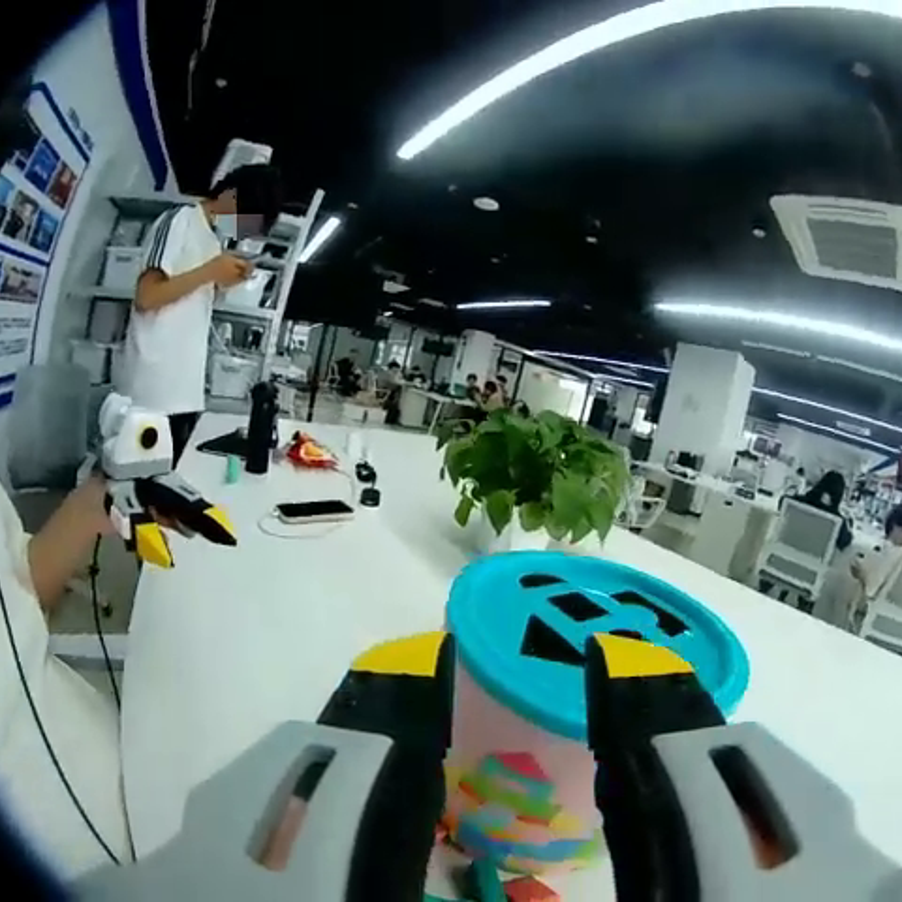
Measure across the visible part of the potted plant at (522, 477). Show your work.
True span ≈ 33.0 cm
Edges: (452, 482), (626, 471)
Span in pixels = √((626 − 452)² + (482 − 471)²) = 174 px
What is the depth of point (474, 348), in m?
5.95
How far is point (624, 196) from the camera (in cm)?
234.6
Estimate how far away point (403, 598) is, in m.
0.55
